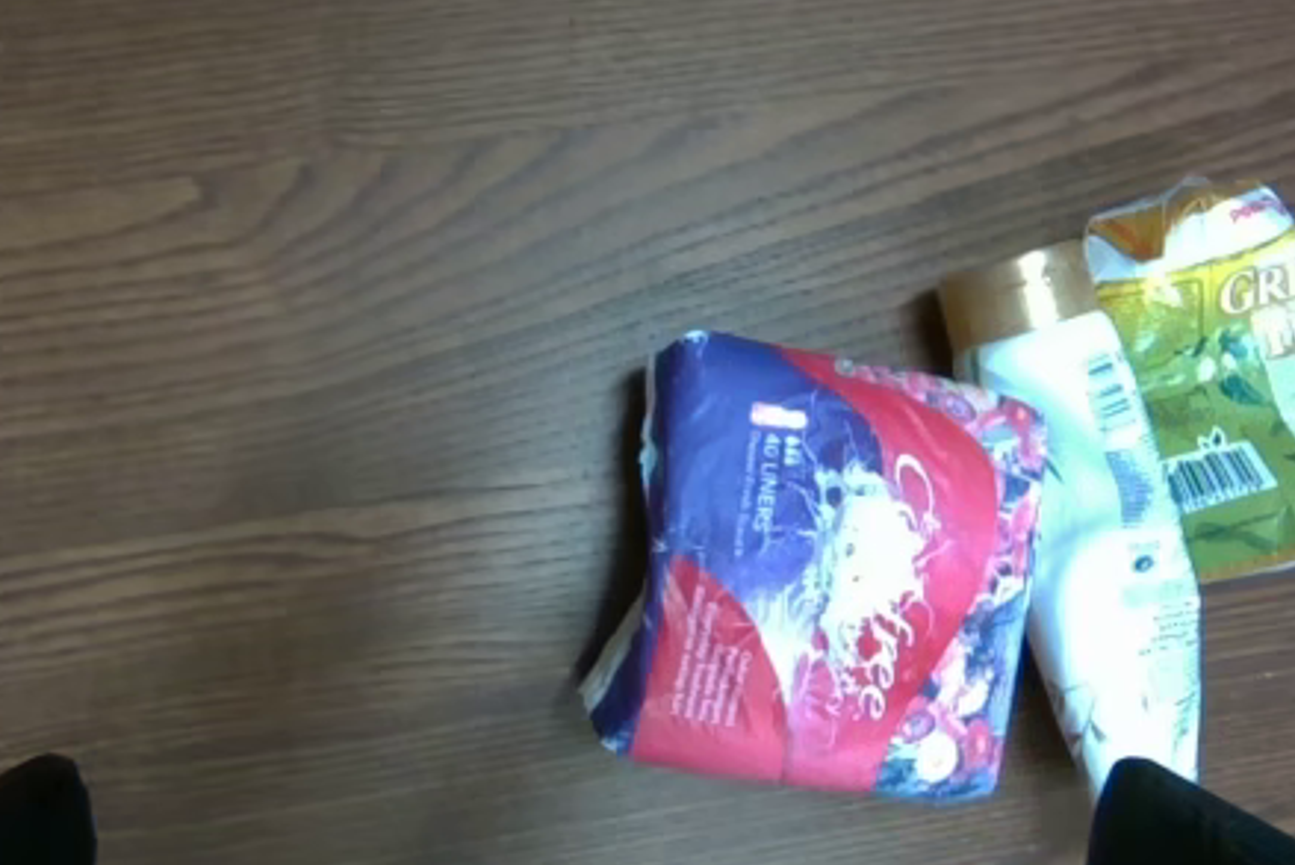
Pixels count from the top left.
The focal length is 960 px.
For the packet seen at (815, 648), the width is twelve centimetres.
